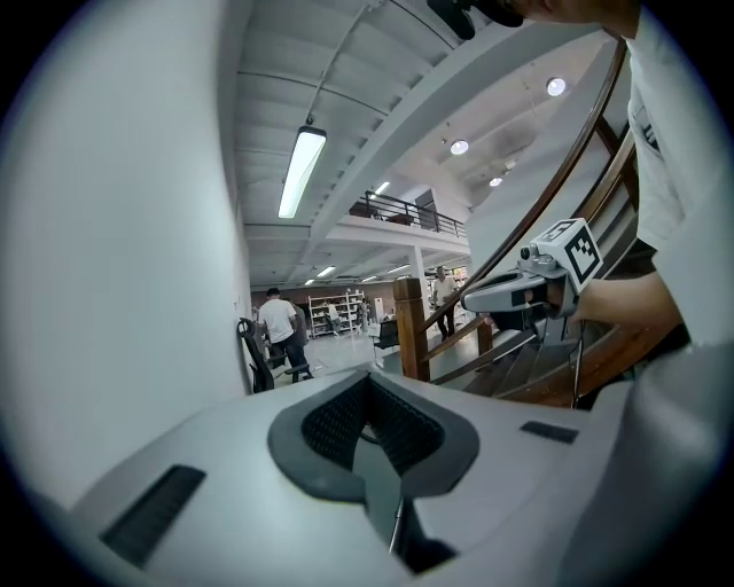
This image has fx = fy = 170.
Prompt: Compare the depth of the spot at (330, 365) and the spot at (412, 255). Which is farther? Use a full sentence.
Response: Of the spot at (330, 365) and the spot at (412, 255), the one with the larger depth is the spot at (412, 255).

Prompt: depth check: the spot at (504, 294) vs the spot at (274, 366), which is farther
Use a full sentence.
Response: Of the spot at (504, 294) and the spot at (274, 366), the more remote from the camera is the spot at (274, 366).

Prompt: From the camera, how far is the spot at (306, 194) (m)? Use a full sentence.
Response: From the lens, the spot at (306, 194) is about 2.03 meters away.

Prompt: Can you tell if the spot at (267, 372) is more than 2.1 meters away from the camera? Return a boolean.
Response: False

